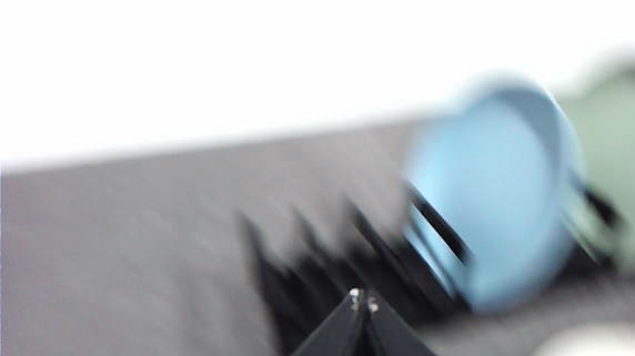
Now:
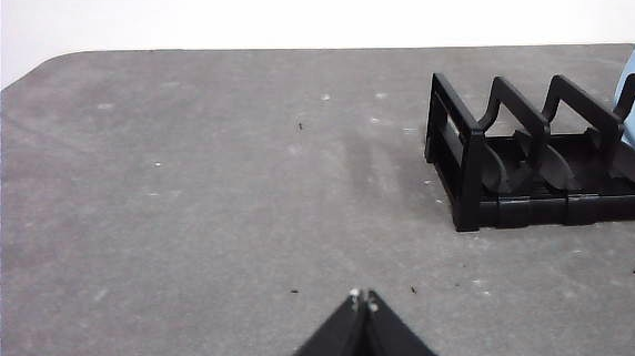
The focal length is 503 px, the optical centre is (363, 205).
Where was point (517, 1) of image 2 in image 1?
[342, 96]
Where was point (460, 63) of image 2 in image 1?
[299, 159]
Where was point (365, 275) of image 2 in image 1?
out of view
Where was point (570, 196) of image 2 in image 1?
hidden
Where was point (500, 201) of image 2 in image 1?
hidden
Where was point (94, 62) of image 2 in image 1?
out of view
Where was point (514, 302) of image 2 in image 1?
out of view
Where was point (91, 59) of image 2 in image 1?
out of view
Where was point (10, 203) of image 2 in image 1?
out of view
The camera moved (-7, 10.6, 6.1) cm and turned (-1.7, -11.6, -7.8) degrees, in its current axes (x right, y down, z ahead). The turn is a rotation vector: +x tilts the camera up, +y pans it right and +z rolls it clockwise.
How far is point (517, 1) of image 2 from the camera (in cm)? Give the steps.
Match in image 1: (342, 96)
Lens distortion: small
Without the rotation = (342, 96) rotated by (1.7, 11.6, 7.8) degrees = (461, 84)
Shift in y = 84 − 1 = 83 px
Pixels from centre = 84 − 205 = -121 px
Depth = (focal length × move down − pixels from centre × move ahead) ÷ shift = (503 × 10.6 − (-121) × 6.1) ÷ 83 = (5331.8 − (-738.1)) ÷ 83 = 6069.9 ÷ 83 = 73.1 cm
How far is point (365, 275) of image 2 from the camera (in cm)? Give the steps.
Match in image 1: out of view, so can't triangulate
Depth by eye ≈ 31.8 cm
